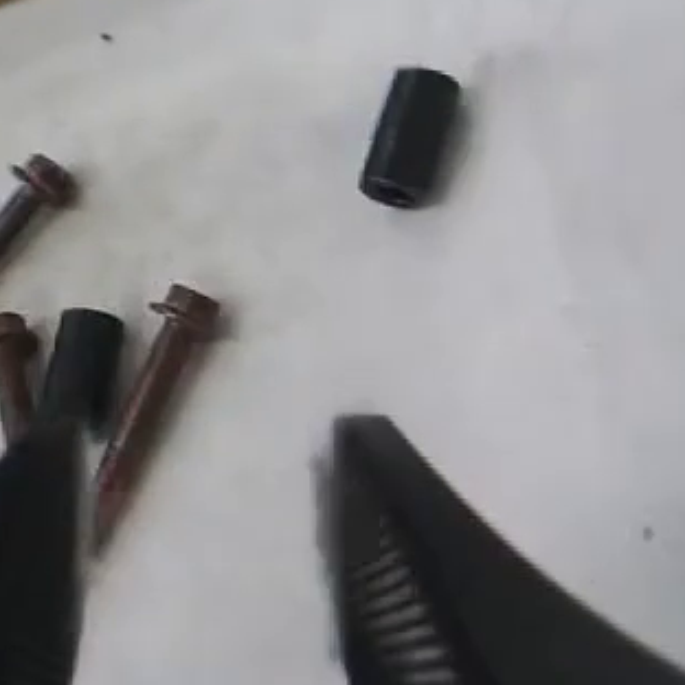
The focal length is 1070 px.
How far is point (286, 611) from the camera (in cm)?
24.6
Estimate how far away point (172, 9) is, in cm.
35.0
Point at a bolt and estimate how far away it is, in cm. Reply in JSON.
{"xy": [143, 389], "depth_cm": 27.9}
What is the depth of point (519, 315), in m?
0.25
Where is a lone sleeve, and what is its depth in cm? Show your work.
Location: (407, 135)
Edges: (395, 208), (432, 70)
Size in the image = √((432 − 395)² + (208 − 70)²) = 143 px
Real size ≈ 3.6 cm
Distance from the camera = focal length × real size / size in the image = 1070 × 3.6 / 143 = 26.9 cm
